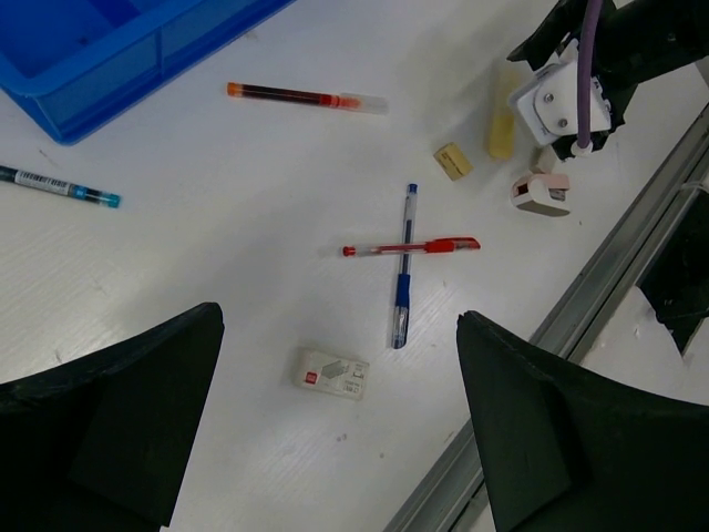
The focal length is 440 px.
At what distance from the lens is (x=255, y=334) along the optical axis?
0.33m

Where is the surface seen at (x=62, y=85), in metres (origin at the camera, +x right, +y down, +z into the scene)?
(-0.153, -0.096, 0.225)

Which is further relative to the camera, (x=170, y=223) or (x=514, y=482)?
(x=170, y=223)

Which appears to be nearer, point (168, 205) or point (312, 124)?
point (168, 205)

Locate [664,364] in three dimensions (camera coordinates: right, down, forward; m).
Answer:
(0.369, 0.112, 0.512)

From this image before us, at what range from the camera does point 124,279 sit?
301 mm

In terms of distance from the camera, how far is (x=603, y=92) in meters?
0.32

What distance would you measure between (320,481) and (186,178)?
255 mm

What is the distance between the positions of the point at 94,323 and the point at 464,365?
0.26 metres

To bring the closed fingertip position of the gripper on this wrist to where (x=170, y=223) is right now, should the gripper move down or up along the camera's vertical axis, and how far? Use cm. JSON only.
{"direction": "up", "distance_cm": 5.1}

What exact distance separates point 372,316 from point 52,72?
10.60 inches

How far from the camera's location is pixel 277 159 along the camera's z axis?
0.35m

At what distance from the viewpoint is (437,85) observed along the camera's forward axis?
0.43m

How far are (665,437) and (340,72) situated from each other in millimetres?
392

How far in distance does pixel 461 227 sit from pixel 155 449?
36.1 centimetres

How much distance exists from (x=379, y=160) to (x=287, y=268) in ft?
0.43

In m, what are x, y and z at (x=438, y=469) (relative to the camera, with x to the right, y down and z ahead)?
(0.074, 0.177, 0.384)

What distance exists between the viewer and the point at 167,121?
1.060ft

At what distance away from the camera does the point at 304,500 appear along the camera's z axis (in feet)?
1.10

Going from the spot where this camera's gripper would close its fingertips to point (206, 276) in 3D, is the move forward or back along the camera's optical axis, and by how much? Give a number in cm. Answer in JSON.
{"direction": "forward", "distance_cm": 17.4}

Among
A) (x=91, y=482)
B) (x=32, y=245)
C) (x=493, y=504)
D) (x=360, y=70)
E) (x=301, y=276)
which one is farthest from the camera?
(x=360, y=70)

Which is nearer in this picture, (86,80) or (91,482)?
(91,482)

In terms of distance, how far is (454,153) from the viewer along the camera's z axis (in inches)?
15.81

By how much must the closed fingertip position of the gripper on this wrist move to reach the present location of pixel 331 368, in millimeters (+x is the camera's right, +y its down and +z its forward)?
(-12, 60, 190)

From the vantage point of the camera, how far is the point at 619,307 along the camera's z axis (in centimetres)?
49.2

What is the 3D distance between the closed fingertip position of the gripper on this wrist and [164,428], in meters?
0.06

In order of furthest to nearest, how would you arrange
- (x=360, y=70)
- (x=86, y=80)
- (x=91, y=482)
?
1. (x=360, y=70)
2. (x=86, y=80)
3. (x=91, y=482)
